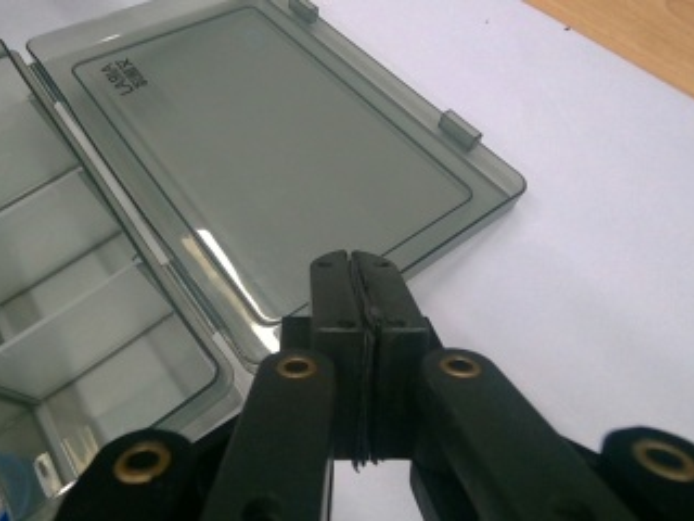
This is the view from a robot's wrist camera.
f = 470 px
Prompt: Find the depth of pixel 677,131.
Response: around 22.3 cm

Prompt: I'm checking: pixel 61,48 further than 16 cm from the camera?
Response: yep

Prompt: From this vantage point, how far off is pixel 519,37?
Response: around 25.2 cm

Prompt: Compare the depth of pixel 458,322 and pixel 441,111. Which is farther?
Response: pixel 441,111

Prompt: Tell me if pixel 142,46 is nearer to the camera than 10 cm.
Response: nope

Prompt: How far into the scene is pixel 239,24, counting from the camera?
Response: around 26.1 cm

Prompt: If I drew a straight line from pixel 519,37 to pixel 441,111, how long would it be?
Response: around 6.6 cm

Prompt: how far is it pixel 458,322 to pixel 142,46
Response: around 22.4 cm

